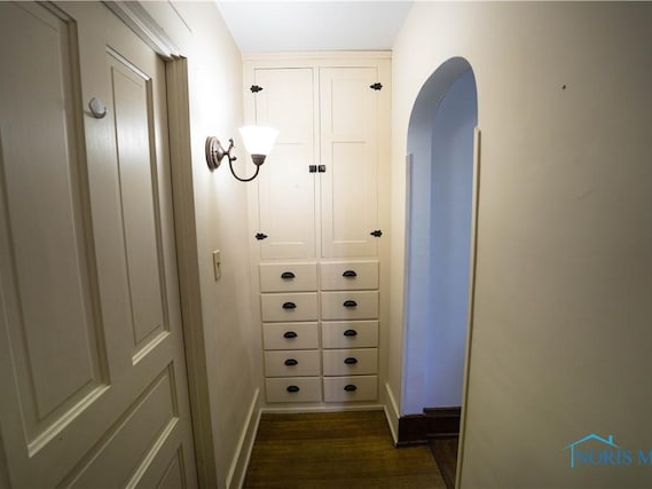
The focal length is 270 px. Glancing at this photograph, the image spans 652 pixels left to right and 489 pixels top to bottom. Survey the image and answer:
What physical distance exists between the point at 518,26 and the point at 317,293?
1548 millimetres

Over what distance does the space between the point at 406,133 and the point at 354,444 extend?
187 cm

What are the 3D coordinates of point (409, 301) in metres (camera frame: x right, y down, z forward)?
(0.48, 0.33, 1.54)

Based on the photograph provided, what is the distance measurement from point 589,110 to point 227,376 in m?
1.51

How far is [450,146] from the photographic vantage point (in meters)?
1.51

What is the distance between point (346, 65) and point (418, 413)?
7.19 ft

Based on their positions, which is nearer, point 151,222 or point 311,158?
point 151,222

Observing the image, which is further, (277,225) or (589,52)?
(277,225)

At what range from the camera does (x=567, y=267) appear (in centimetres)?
50

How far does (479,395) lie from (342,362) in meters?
1.18

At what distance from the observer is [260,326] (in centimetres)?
184

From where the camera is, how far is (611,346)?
17.1 inches

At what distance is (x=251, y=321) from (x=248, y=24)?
1721 mm

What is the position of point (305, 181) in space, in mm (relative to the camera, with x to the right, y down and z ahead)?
(-137, -406, 1730)

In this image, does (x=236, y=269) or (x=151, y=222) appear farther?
(x=236, y=269)

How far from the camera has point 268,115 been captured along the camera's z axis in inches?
66.4

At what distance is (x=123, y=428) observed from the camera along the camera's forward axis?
70cm

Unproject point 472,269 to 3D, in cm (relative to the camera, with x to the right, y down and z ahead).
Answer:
(46, 8, 86)

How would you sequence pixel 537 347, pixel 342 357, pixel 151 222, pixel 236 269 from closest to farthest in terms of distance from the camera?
pixel 537 347 → pixel 151 222 → pixel 236 269 → pixel 342 357

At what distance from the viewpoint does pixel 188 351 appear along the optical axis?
1004mm

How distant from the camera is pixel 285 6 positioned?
50.6 inches

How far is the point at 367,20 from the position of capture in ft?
4.57

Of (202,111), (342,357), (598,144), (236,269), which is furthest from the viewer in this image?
(342,357)
